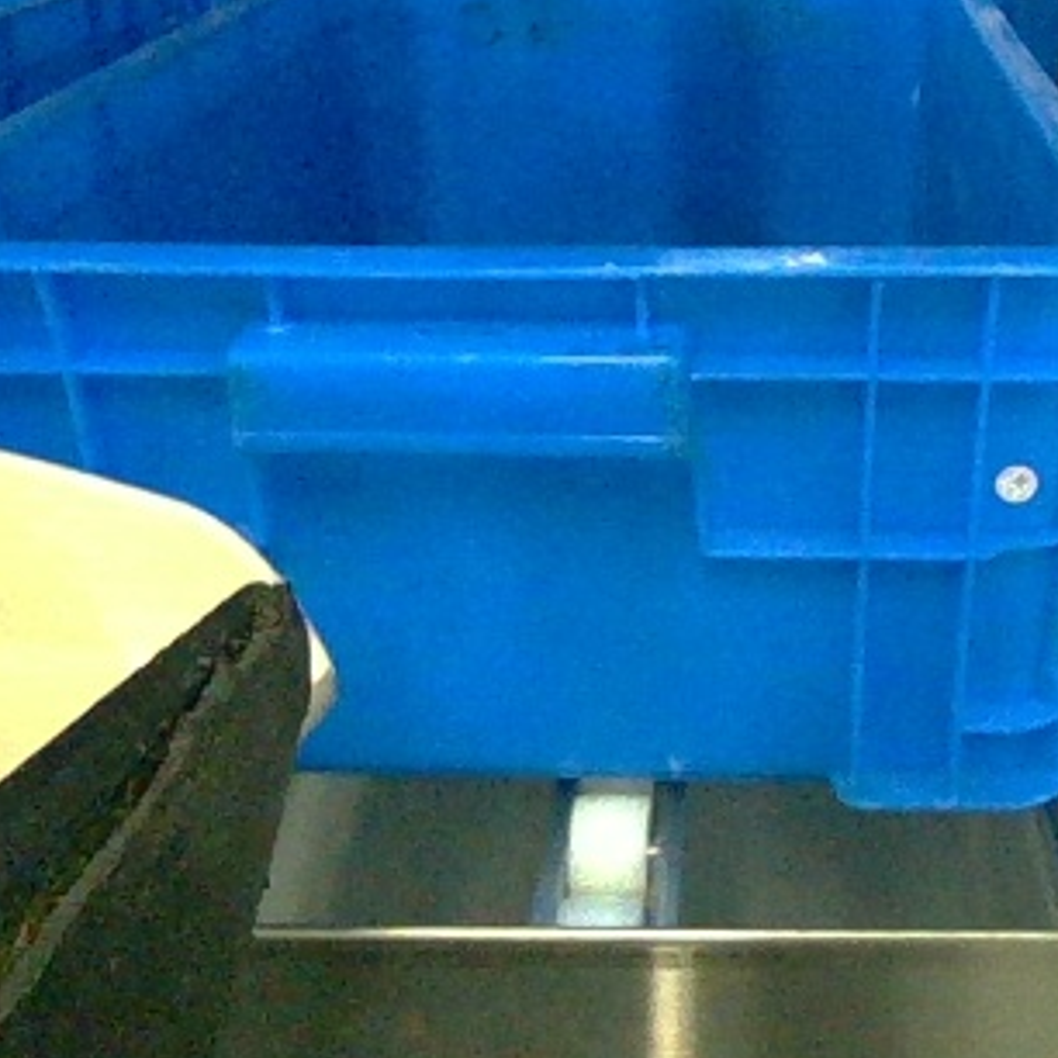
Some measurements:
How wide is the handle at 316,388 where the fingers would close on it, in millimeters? Just about 29 millimeters.
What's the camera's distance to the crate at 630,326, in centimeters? Looks like 31.4 centimeters.
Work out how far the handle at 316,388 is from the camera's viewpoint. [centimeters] 31.0 centimeters or so.
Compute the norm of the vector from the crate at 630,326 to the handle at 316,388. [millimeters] I get 71 millimeters.
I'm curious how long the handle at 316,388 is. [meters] Roughly 0.101 meters.
